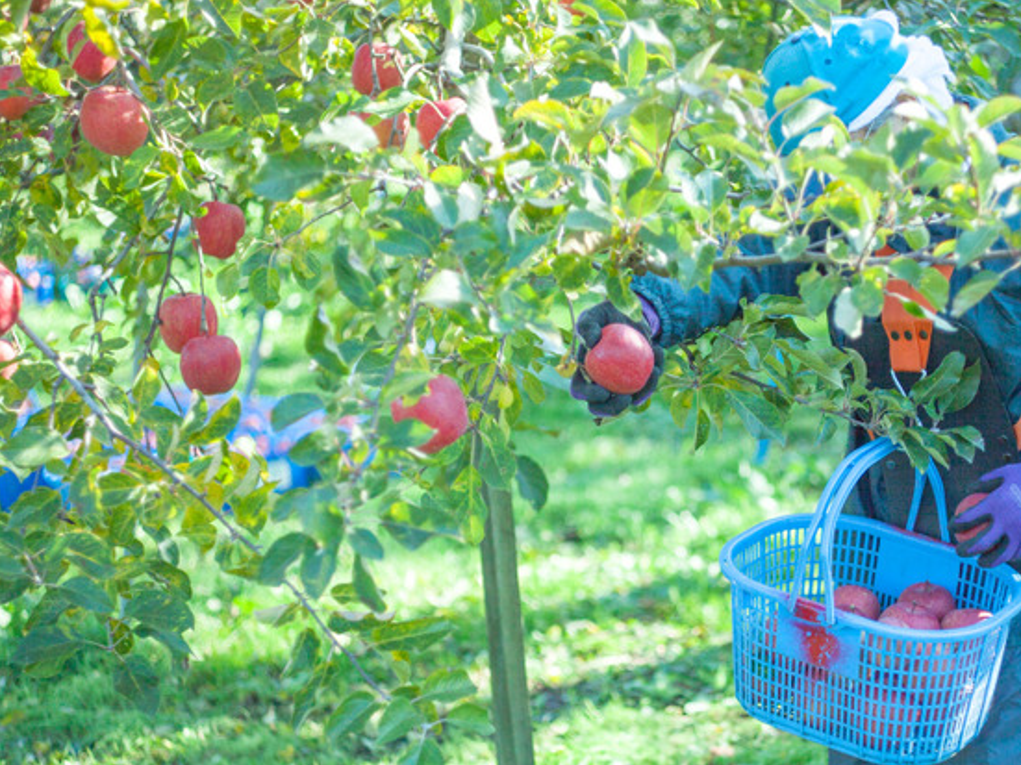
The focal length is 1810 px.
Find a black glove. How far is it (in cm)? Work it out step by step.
Position in the image: (586, 341)
Endpoints: (599, 304), (616, 415)
Apparent size = √((616 − 599)² + (415 − 304)²) = 112 px
Real size ≈ 15.3 cm
Depth = focal length × real size ÷ apparent size = 1810 × 15.3 ÷ 112 = 247.3 cm
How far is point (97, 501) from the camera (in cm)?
225.1
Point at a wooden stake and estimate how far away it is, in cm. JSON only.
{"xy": [510, 695], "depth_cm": 311.6}
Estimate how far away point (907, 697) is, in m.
2.457
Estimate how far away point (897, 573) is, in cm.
275.7
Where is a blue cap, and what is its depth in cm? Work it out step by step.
Position in the image: (836, 65)
Endpoints: (766, 100), (901, 36)
Apparent size = √((901 − 766)² + (100 − 36)²) = 149 px
Real size ≈ 20.1 cm
Depth = focal length × real size ÷ apparent size = 1810 × 20.1 ÷ 149 = 244.2 cm
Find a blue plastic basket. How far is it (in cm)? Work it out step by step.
Position in the image: (855, 651)
Endpoints: (747, 532), (977, 728)
Apparent size = √((977 − 747)² + (728 − 532)²) = 302 px
Real size ≈ 41.7 cm
Depth = focal length × real size ÷ apparent size = 1810 × 41.7 ÷ 302 = 249.9 cm
